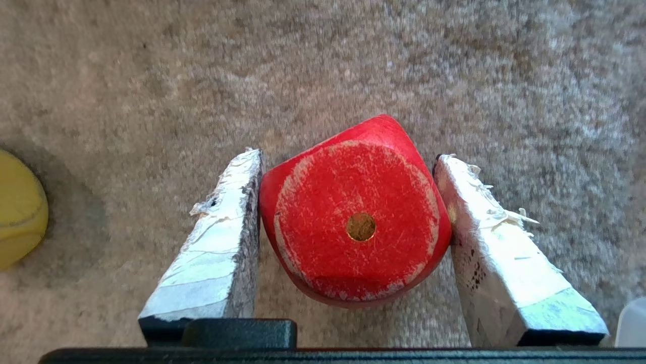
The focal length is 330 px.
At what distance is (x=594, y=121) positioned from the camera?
13.2cm

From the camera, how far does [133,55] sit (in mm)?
135

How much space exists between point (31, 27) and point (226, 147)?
95mm

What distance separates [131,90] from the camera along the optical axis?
0.448 feet

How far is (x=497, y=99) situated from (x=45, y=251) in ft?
0.682

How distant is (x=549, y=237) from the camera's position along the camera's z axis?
137 millimetres

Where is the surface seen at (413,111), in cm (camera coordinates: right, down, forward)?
(3.7, -3.0, 13.3)

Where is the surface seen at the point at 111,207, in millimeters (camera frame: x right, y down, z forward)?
(-93, 10, 142)

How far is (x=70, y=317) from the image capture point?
149 mm

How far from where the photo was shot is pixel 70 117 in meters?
0.139

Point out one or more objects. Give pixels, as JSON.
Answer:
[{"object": "red rounded-corner die", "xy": [353, 218]}]

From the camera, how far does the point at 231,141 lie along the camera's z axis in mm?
137

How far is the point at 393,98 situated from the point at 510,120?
49 mm

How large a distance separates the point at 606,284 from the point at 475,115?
3.64 inches

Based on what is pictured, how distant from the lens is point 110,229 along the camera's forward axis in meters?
0.143
